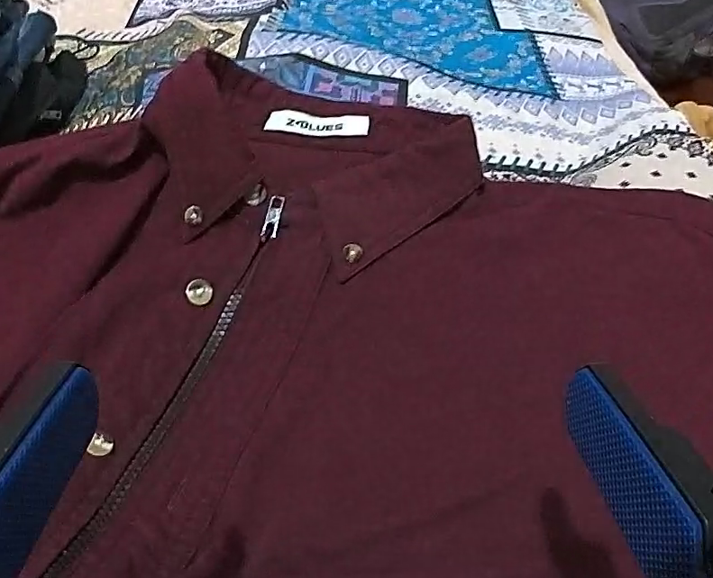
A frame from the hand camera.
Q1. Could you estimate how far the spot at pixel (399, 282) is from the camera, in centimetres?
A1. Approximately 27.3 centimetres.

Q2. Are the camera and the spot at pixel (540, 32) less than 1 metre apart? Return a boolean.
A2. True

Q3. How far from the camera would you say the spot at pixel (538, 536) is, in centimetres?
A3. Approximately 16.3 centimetres.

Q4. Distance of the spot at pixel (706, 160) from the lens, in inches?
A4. Approximately 12.1 inches.

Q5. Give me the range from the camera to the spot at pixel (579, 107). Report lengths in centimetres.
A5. Approximately 43.4 centimetres.

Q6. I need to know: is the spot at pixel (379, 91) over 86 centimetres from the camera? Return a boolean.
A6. False

